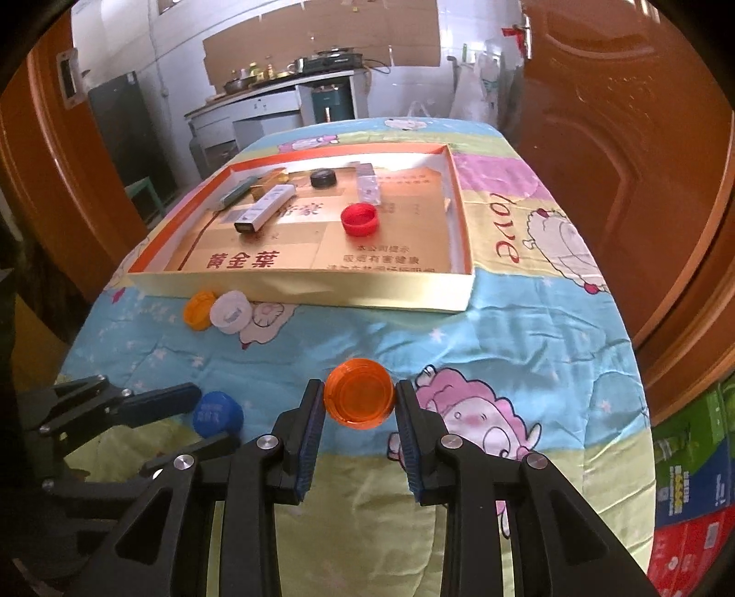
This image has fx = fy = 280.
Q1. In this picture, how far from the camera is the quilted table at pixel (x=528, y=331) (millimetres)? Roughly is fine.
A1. 157 mm

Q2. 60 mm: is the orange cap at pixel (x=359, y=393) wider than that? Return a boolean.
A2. false

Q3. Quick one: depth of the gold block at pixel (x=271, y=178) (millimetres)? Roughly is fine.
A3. 295 mm

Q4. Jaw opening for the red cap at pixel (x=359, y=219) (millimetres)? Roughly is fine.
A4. 31 mm

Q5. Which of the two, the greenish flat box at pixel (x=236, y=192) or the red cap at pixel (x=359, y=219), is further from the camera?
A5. the greenish flat box

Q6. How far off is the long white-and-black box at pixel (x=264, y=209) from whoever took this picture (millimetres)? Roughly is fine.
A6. 249 mm

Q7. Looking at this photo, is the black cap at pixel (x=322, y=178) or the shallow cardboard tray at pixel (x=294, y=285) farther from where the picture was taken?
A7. the black cap

